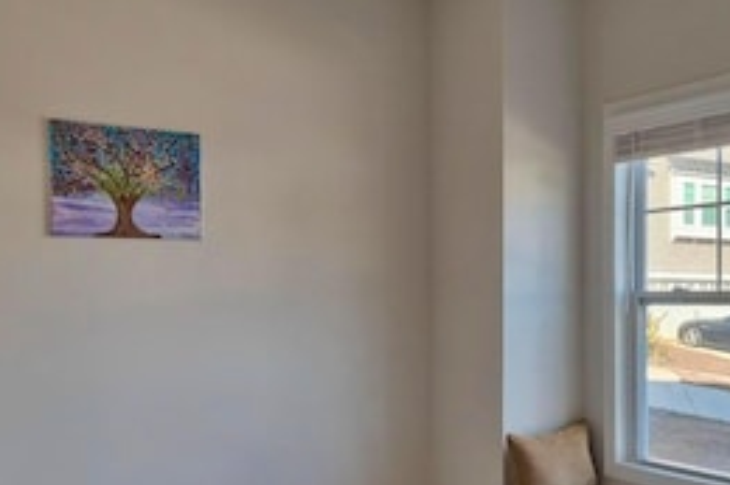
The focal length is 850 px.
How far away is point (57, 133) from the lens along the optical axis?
10.6 feet

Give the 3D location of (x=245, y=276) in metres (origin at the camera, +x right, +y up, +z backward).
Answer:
(-0.44, -0.15, -3.50)

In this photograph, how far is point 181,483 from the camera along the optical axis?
332 cm

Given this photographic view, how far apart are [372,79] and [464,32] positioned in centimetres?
45

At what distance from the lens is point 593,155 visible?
3631 millimetres

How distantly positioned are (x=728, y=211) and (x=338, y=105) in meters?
1.67

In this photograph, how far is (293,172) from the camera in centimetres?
364

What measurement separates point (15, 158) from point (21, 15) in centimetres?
47

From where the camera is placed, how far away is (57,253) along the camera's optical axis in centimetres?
321

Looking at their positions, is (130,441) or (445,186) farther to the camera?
(445,186)

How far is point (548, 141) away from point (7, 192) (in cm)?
200

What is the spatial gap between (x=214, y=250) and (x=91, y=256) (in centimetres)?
43

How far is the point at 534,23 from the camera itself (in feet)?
11.9

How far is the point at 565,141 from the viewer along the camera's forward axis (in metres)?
3.66

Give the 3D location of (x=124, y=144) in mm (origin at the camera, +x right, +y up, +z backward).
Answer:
(-811, 323, -3325)

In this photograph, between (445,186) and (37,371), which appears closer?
(37,371)

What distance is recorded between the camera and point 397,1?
3.94 m

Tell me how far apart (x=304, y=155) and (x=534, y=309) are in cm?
113

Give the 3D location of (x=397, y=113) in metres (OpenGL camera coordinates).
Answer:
(0.17, 0.55, -3.90)

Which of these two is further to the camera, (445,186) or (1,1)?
(445,186)

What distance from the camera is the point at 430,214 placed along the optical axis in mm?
3929
